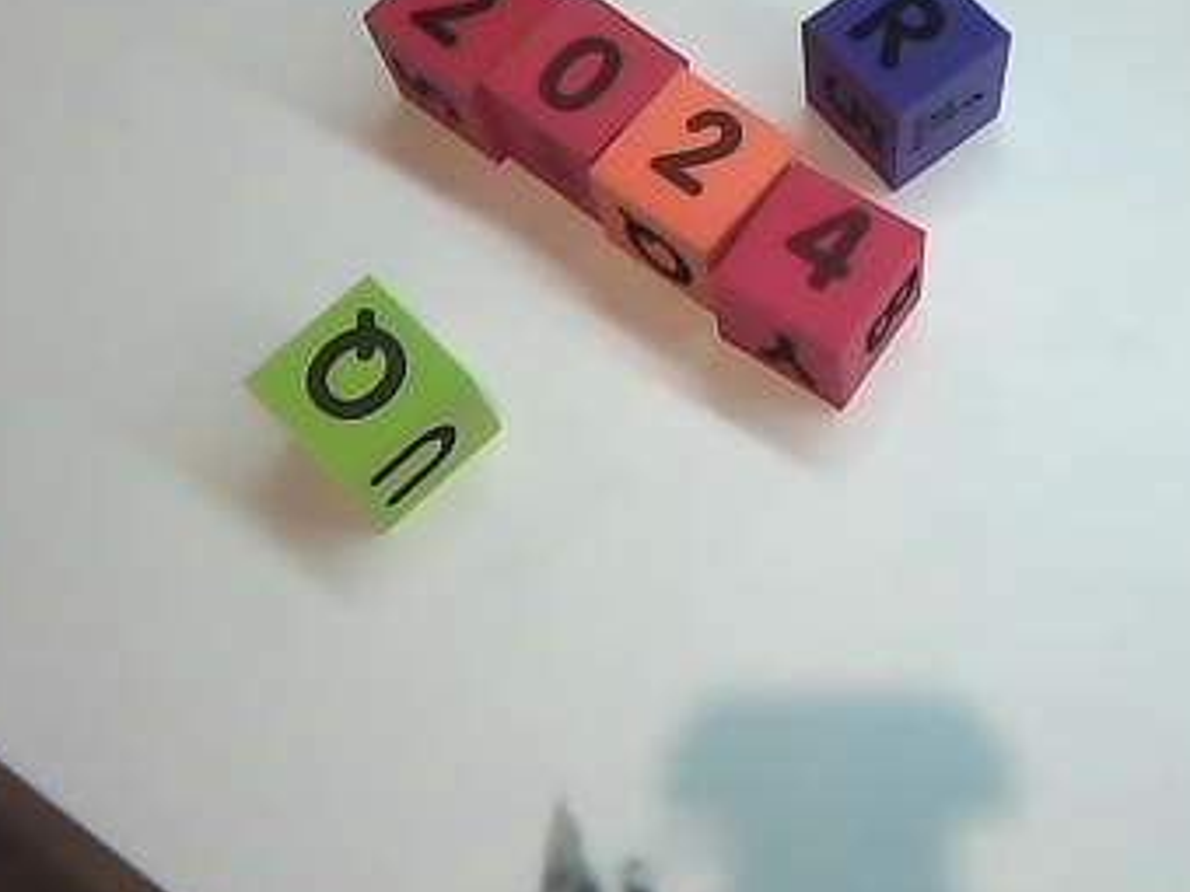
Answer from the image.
On the image's horizontal axis, does the green block at (365,386) fall left or right of the purple block at (901,54)?

left

Keeping the green block at (365,386) where it is, which way must the orange block at (691,166) be moved to reach it, right or left?

left

To put the green block at (365,386) where the red cube at (817,278) is, should it go right or left in the photo?

right

